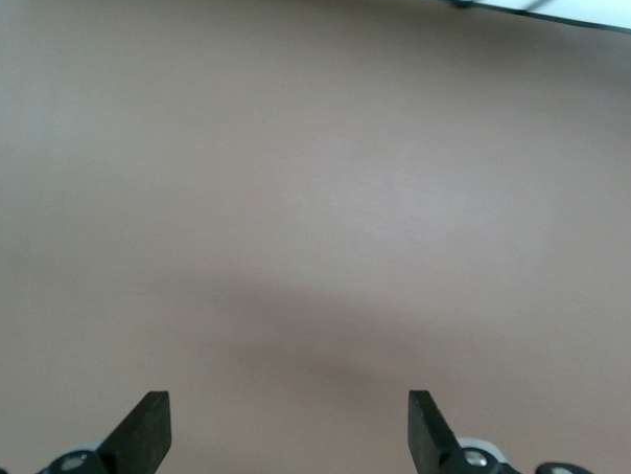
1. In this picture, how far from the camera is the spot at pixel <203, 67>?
Close to 51.0 centimeters.
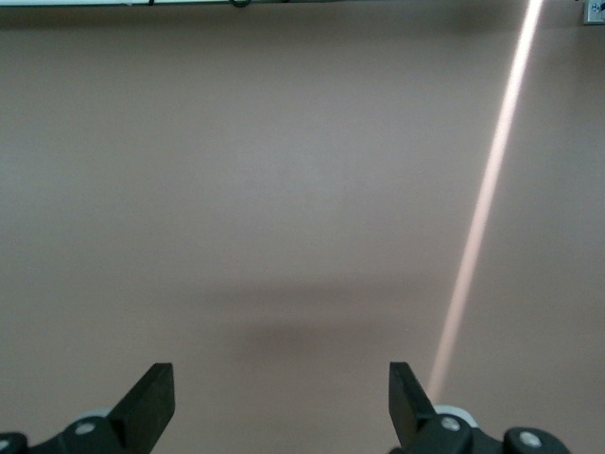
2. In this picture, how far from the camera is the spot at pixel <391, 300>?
Close to 59.7 centimeters.
